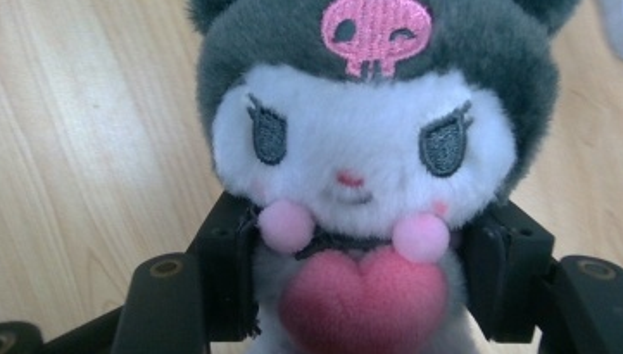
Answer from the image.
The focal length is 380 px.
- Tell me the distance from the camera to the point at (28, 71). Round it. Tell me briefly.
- About 21cm.
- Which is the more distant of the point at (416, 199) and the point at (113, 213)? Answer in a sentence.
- The point at (113, 213) is the farther one.
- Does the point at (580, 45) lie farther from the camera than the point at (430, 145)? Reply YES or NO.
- YES
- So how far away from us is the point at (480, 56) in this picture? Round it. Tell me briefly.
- Estimated at 7cm.
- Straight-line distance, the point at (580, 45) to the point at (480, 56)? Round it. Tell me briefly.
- Somewhere around 18cm.
